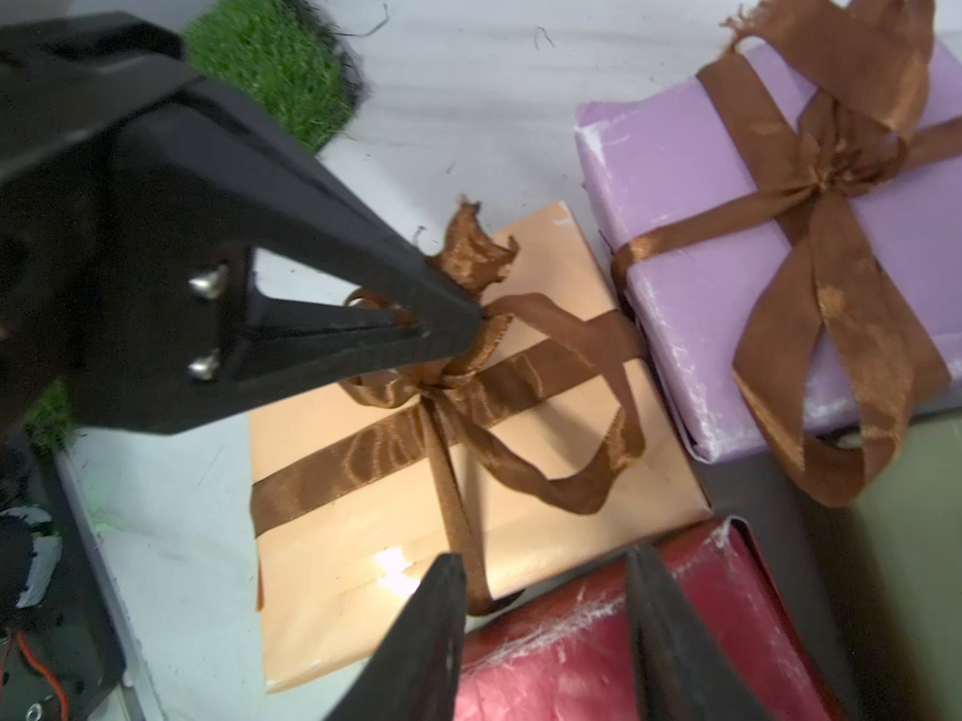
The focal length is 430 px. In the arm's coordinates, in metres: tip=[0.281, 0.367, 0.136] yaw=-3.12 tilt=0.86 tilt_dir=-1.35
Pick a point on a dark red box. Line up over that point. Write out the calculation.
Dark red box: at (545, 661)
Going straight down, the gripper lands at: (578, 553)
Gap right in the image ≈ -0.009 m
Gap up in the image ≈ -0.026 m
Image right, in the arm's axes = (cos(yaw), sin(yaw)) = (cos(-3.12), sin(-3.12)) = (-1.000, -0.022)
Image up, in the arm's axes = (-sin(yaw), cos(yaw)) = (0.022, -1.000)
Move = gap right × image right + gap up × image up = -0.009 × (-1.000, -0.022) + (-0.026) × (0.022, -1.000) = (0.008, 0.026) m
Target = tip + move = (0.281, 0.367) + (0.008, 0.026) = (0.289, 0.393) m
Distance to move = √(0.008² + 0.026²) = 0.027 m
Lined up to begin with (within 0.02 m)? 0.027 ≥ 0.02, so no
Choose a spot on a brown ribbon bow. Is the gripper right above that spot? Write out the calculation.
Brown ribbon bow: at (858, 49)
Going straight down, the gripper lands at: (578, 553)
Gap right in the image ≈ 0.102 m
Gap up in the image ≈ 0.146 m
Image right, in the arm's axes = (cos(yaw), sin(yaw)) = (cos(-3.12), sin(-3.12)) = (-1.000, -0.022)
Image up, in the arm's axes = (-sin(yaw), cos(yaw)) = (0.022, -1.000)
Move = gap right × image right + gap up × image up = 0.102 × (-1.000, -0.022) + 0.146 × (0.022, -1.000) = (-0.099, -0.148) m
Target = tip + move = (0.281, 0.367) + (-0.099, -0.148) = (0.182, 0.219) m
Distance to move = √((-0.099)² + (-0.148)²) = 0.178 m
Lined up (within 0.02 m)? 0.178 ≥ 0.02, so no
